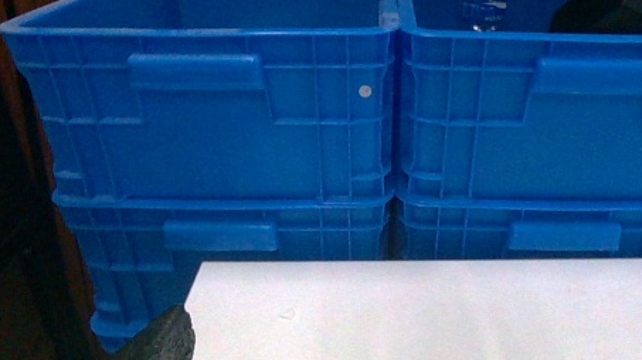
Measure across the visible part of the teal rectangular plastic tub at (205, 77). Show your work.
Physical span ~ 29.4 cm
Edges: (24, 76), (391, 80)
Apparent span = sqrt((391 - 24)**2 + (80 - 76)**2) = 367 px
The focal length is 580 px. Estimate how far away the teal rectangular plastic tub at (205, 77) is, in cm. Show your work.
Distance from the camera = focal length * physical span / apparent span = 580 * 29.4 / 367 = 46.5 cm
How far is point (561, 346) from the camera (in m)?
0.44
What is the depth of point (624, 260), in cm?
53.6
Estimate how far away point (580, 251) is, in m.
0.55
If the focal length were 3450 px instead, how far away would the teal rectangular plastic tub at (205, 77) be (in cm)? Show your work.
Distance from the camera = focal length * physical span / apparent span = 3450 * 29.4 / 367 = 276.4 cm
